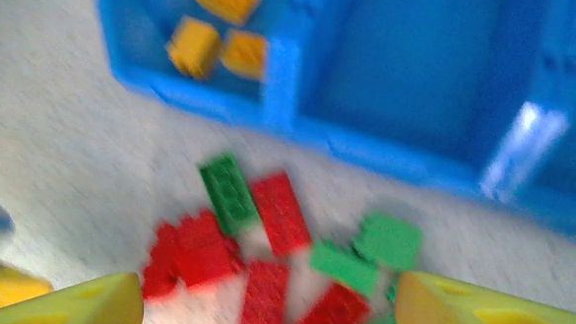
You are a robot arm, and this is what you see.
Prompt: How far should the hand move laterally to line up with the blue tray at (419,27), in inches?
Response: That's 5.6 in right.

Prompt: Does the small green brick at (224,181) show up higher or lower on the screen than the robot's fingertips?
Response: In the shot, the small green brick at (224,181) appears higher than the robot's fingertips.

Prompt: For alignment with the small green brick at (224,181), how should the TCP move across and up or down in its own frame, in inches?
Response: You'd move 1.3 in left and 3.6 in down.

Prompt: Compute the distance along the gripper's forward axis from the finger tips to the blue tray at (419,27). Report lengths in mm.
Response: About 298 mm.

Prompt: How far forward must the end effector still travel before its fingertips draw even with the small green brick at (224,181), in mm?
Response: 203 mm from the fingertips.

